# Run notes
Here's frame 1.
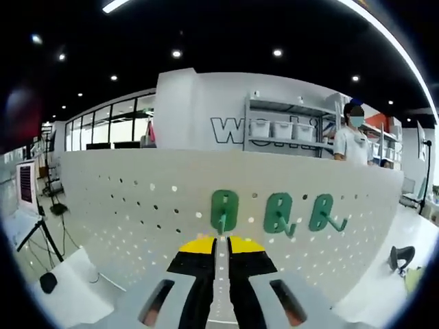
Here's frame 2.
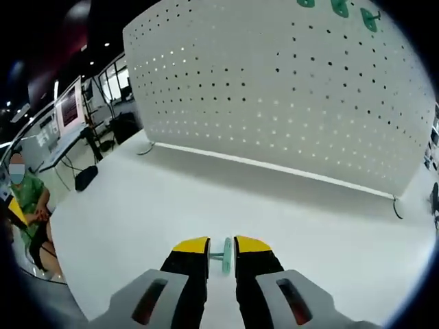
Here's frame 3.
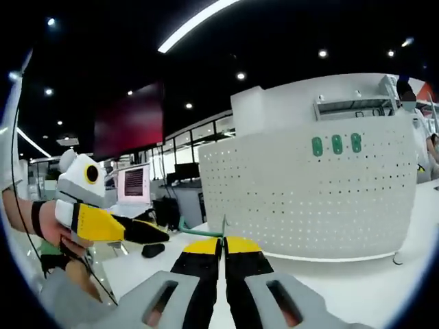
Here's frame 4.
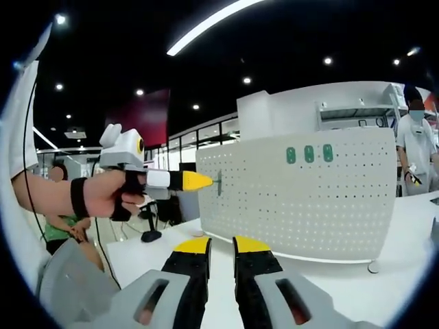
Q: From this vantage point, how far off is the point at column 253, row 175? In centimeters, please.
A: Maybe 44.0 cm.
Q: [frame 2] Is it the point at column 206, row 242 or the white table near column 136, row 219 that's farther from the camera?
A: I think the white table near column 136, row 219.
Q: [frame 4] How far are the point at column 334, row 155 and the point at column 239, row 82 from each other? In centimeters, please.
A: ~333.7 cm
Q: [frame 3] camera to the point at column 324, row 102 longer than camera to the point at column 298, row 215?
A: Yes
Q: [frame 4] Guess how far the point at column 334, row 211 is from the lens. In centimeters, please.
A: Looks like 28.2 cm.
